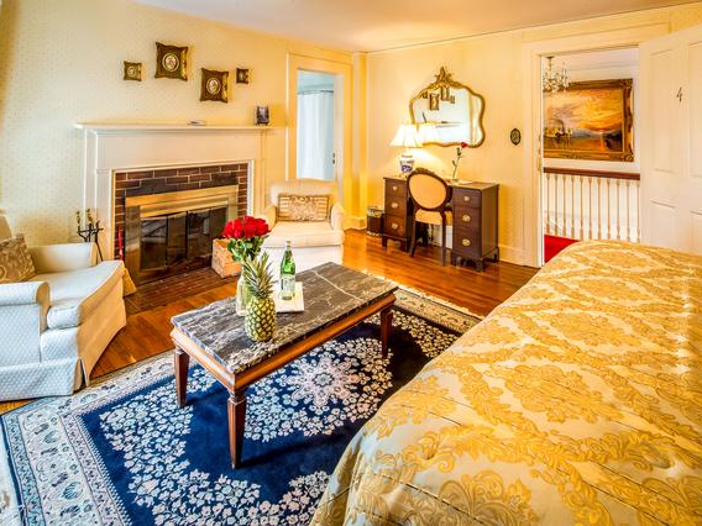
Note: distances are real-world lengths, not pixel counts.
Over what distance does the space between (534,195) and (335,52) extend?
3188mm

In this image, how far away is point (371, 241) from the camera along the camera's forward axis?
557cm

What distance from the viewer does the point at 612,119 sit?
5.79 metres

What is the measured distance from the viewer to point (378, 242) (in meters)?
5.52

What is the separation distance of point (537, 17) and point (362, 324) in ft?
10.9

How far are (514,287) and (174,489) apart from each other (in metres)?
3.27

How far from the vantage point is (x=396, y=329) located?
9.95 feet

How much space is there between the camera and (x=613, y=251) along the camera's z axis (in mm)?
2101

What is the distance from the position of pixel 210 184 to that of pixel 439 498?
4186 mm

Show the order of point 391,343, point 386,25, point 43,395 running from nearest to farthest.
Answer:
point 43,395, point 391,343, point 386,25

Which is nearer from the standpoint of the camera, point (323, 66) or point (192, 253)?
point (192, 253)

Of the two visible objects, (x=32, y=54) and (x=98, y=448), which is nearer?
(x=98, y=448)

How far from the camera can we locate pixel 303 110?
7.10 metres

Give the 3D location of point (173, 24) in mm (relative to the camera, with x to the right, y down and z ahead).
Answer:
(-1635, -2210, 3936)

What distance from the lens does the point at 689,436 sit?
0.84m

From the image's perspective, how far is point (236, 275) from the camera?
4232mm

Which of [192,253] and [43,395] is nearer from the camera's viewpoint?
[43,395]

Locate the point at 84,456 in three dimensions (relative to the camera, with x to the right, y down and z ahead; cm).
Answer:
(-114, 83, 183)

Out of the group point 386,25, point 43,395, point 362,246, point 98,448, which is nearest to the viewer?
point 98,448

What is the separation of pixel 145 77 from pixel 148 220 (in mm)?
1284

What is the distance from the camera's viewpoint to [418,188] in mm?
4651

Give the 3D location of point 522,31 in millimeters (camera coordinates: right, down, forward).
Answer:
(1773, -2396, 4296)

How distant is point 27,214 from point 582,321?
383 centimetres
